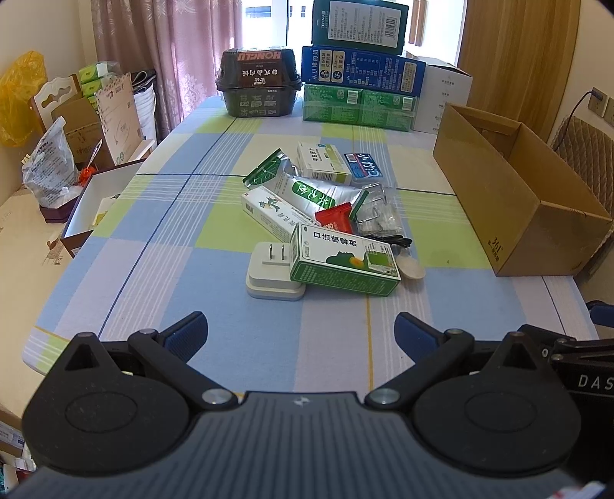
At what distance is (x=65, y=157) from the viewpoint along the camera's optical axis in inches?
32.01

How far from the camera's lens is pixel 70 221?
62.7 cm

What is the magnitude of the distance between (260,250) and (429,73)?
0.58 m

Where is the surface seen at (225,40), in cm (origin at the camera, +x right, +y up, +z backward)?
(-42.6, 114.9, -127.5)

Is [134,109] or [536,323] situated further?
[134,109]

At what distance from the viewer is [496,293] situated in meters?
0.31

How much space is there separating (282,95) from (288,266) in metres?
0.49

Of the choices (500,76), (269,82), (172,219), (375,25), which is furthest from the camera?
(500,76)

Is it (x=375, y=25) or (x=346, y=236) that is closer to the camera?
(x=346, y=236)

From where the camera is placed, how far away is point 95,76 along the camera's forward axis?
948mm

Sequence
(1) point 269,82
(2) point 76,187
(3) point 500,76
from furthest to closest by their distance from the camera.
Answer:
(2) point 76,187
(3) point 500,76
(1) point 269,82

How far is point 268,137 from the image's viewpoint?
58.1cm

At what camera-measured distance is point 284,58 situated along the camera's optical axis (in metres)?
0.56

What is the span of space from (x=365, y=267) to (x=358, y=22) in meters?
0.52

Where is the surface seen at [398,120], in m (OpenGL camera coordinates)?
(0.234, 0.298, -0.614)

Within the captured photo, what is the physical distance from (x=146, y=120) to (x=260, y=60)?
1165mm

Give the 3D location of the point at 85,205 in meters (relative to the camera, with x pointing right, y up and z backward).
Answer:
(-0.696, 0.126, -0.725)

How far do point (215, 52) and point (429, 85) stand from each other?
1321 mm

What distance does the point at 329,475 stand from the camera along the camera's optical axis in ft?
0.12

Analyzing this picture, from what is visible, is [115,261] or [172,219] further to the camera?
[172,219]

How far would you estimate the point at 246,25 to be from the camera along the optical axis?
1.23 metres

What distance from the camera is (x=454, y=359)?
0.07m

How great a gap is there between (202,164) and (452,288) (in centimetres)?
46.5
